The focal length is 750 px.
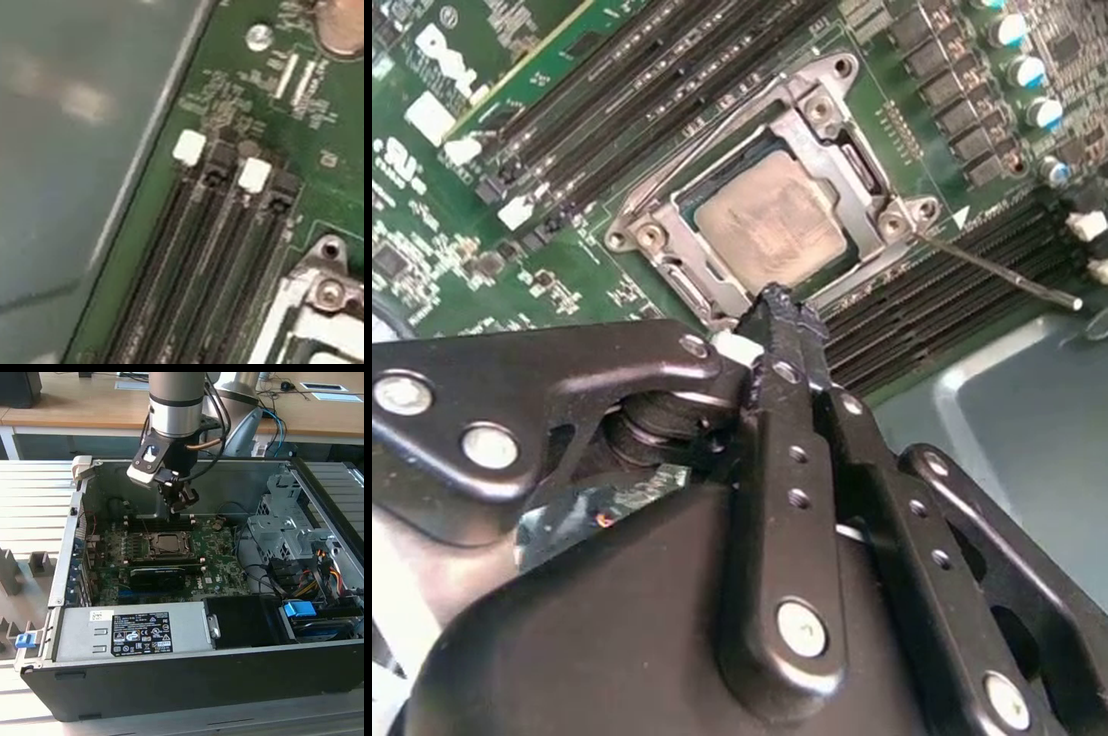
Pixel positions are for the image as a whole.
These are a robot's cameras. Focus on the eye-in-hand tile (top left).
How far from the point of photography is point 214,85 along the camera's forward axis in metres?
0.235

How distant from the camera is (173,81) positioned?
0.759 ft

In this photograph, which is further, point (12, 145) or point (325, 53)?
point (325, 53)

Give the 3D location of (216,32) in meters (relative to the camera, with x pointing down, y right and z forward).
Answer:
(-0.047, 0.011, 0.236)

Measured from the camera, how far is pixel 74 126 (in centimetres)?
17.8

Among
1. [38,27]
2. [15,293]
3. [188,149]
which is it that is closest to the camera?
[38,27]

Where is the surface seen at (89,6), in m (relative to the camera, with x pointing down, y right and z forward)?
(-0.036, -0.018, 0.158)

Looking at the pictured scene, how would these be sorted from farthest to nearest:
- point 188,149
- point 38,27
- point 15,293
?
point 188,149 > point 15,293 > point 38,27

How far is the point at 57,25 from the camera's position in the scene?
14.8 cm

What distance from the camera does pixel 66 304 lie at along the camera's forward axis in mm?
226

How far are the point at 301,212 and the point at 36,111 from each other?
10.0cm

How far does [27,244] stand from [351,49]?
11.0 cm

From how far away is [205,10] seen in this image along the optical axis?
0.762 feet

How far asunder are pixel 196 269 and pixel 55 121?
0.270 ft

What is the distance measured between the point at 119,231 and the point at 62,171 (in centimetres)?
6.2

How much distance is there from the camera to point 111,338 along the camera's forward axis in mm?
234

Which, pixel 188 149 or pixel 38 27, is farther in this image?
pixel 188 149

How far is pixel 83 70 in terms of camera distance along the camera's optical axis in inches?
6.65

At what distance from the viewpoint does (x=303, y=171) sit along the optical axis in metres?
0.229

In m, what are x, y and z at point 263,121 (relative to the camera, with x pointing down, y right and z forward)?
(-0.019, 0.025, 0.232)

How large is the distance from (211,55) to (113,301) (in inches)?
3.24

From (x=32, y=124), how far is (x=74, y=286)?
0.263 feet

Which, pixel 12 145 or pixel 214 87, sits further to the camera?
pixel 214 87
